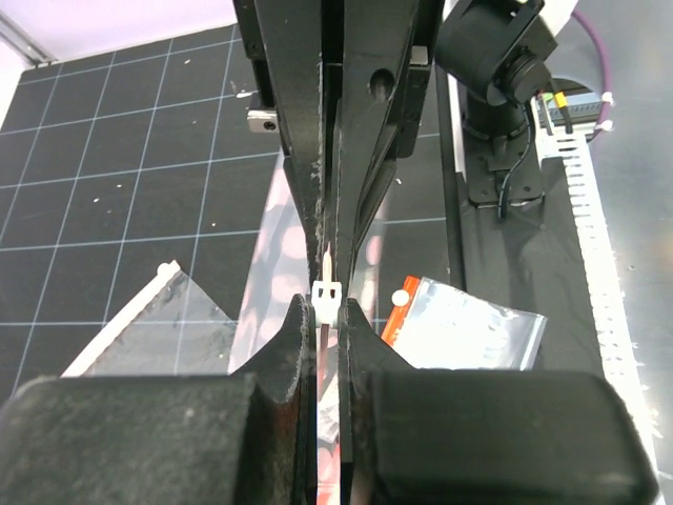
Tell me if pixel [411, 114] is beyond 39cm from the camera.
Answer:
no
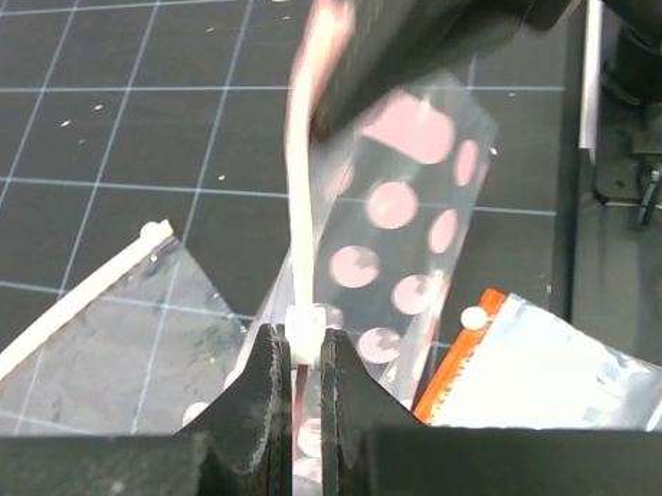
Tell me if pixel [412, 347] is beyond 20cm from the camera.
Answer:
yes
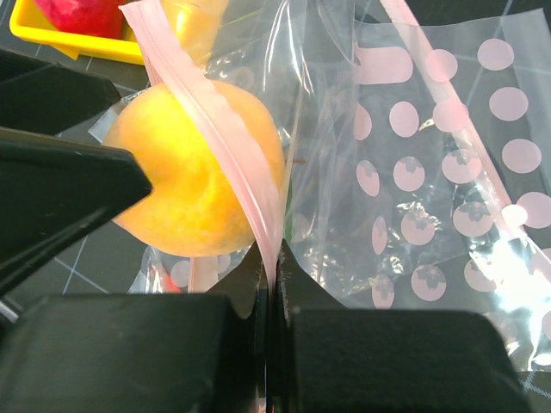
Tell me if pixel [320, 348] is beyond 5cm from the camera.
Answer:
no
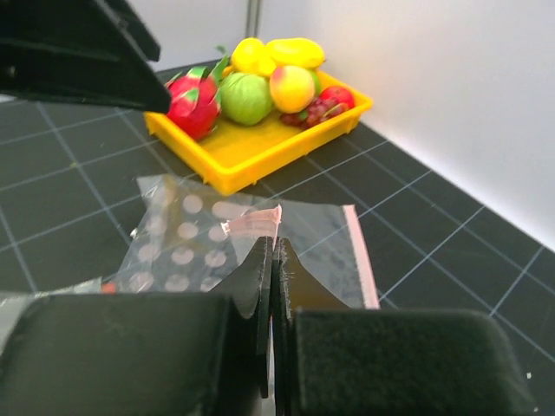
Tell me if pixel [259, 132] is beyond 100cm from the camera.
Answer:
no
